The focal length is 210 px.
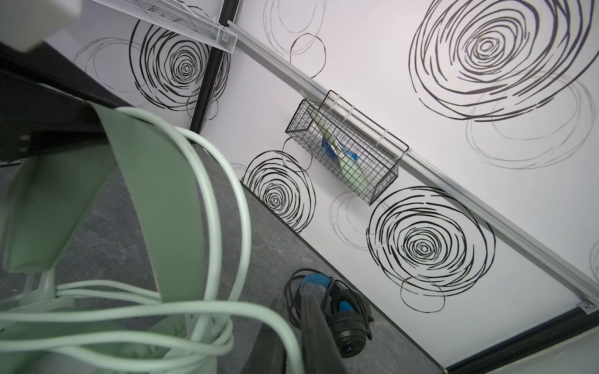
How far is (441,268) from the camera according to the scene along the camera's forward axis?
1.995ft

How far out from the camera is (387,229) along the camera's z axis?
65.4 centimetres

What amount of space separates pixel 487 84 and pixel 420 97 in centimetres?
12.9

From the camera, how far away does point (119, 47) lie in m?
0.53

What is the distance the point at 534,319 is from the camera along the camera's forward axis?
53.5cm

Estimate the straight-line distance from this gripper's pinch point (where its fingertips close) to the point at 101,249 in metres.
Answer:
0.50

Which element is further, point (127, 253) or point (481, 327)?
point (481, 327)

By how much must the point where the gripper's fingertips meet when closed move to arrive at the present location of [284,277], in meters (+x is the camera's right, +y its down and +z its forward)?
(-0.021, 0.193, 0.495)

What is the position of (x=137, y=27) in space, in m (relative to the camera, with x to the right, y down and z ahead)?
(-0.394, -0.375, 0.530)

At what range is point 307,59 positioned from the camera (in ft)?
2.09

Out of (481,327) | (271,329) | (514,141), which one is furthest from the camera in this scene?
(481,327)

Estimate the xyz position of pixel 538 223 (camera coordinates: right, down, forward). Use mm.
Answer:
(575, 83, 489)

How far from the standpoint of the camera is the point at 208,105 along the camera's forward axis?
0.85 metres

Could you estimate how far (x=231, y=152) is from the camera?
0.85 meters

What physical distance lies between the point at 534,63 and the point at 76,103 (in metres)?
0.72

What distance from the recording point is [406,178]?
59.5cm

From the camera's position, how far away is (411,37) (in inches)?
20.06

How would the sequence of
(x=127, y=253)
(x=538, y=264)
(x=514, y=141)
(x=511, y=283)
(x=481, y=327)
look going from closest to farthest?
1. (x=127, y=253)
2. (x=514, y=141)
3. (x=538, y=264)
4. (x=511, y=283)
5. (x=481, y=327)

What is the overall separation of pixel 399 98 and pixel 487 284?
0.53m

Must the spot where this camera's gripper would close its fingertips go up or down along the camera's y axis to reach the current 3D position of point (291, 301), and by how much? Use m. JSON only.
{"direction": "down", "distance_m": 0.231}

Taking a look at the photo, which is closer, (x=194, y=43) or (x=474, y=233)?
(x=474, y=233)

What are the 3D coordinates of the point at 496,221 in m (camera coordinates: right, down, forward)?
(0.496, 0.082, 0.507)

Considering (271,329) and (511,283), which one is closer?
(271,329)

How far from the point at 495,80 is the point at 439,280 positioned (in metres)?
0.50

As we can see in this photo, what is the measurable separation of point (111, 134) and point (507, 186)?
72.1 centimetres

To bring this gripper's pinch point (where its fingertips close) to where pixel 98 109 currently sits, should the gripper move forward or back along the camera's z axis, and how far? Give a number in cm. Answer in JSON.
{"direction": "forward", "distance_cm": 2.1}

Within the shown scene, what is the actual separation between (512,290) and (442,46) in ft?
1.98
